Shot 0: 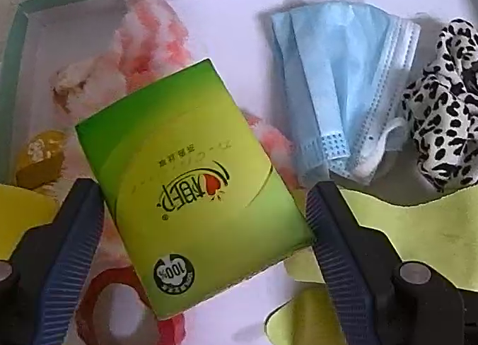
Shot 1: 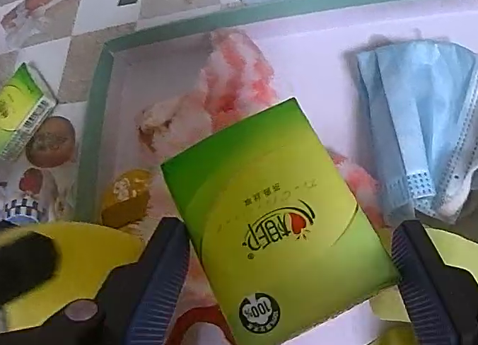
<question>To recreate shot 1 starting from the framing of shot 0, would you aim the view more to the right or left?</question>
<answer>left</answer>
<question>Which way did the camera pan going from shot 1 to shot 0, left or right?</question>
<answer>right</answer>
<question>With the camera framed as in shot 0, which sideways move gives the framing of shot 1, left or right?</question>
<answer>left</answer>
